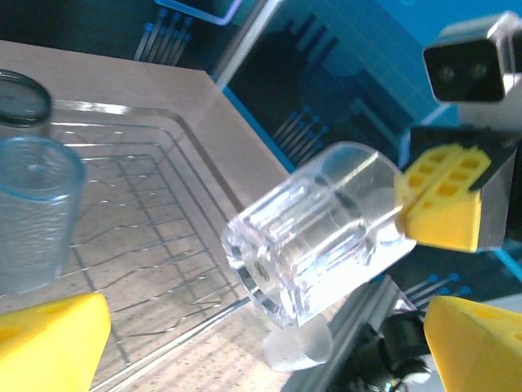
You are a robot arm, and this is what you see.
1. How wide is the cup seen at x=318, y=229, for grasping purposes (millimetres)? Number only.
69
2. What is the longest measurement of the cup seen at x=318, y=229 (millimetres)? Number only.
103
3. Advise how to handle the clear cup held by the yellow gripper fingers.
Grip it gently but securely.
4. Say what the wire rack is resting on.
The wire rack is resting on the speckled countertop.
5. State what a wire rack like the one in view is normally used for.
It is normally used for holding items while letting them drain or cool.
